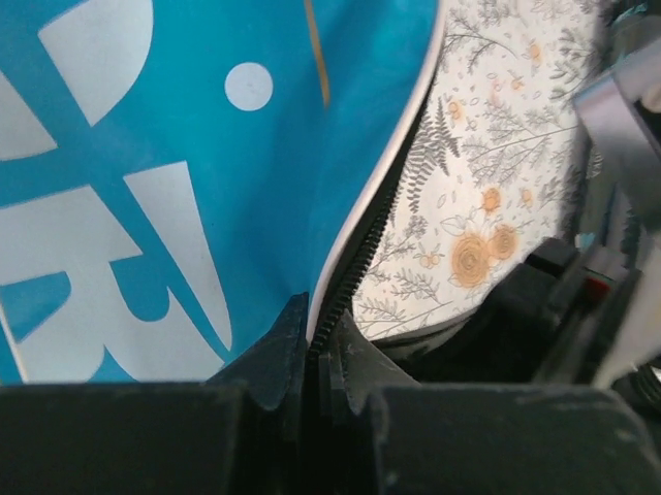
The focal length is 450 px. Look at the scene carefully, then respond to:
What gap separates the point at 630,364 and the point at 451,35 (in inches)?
12.76

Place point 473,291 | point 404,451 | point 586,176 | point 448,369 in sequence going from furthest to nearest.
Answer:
point 586,176 > point 473,291 > point 448,369 > point 404,451

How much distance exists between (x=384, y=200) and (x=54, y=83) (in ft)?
0.609

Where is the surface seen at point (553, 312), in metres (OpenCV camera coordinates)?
(0.051, 0.015, 0.101)

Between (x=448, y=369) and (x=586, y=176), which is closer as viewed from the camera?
(x=448, y=369)

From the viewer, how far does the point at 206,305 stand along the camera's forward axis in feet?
0.781

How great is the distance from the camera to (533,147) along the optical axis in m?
0.400

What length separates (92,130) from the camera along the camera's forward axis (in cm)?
21.6

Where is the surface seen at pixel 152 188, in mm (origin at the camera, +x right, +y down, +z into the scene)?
(-91, -30, 226)

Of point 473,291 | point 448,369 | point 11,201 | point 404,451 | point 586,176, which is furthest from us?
point 586,176

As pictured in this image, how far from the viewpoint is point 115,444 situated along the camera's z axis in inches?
1.22

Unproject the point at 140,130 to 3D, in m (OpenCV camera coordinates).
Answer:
(-0.095, -0.059, 0.221)

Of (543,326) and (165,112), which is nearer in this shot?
(543,326)

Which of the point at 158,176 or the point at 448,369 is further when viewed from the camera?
the point at 158,176

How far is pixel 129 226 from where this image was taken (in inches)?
8.87

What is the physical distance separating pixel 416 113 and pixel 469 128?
0.263 metres

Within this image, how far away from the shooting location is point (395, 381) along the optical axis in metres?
0.080

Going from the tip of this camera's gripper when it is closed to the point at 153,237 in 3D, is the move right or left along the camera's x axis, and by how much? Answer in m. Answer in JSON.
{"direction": "left", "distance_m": 0.088}

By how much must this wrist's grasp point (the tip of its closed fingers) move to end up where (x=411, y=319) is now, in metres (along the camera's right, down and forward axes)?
(0.065, 0.034, 0.188)

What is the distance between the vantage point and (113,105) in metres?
0.217

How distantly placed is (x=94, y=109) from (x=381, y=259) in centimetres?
20.2

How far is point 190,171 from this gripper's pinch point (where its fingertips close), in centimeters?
11.9

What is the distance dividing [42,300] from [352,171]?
0.181 metres

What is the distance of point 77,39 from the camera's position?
210mm

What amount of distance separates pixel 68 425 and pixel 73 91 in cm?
22.6

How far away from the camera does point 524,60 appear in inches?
15.47

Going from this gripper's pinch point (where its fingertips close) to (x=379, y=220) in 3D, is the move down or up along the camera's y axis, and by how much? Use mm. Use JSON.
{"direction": "up", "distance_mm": 27}
